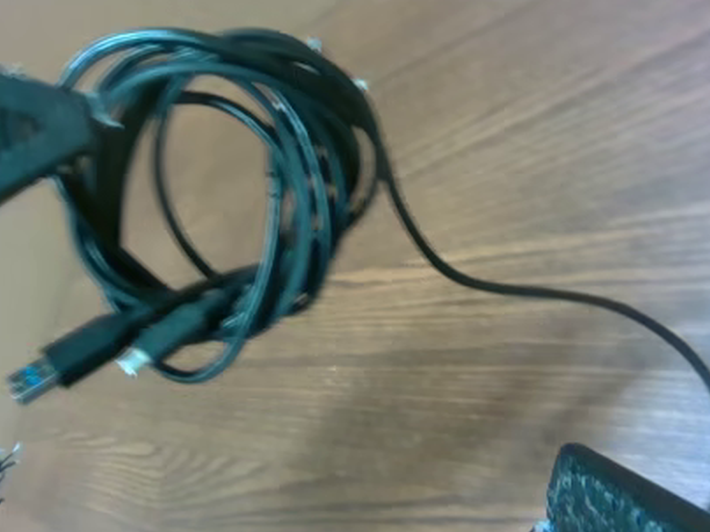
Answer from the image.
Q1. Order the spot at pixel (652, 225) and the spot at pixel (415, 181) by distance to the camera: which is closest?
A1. spot at pixel (652, 225)

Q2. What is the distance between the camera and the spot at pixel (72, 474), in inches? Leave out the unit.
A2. 27.1

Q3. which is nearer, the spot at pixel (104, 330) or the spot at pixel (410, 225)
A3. spot at pixel (104, 330)

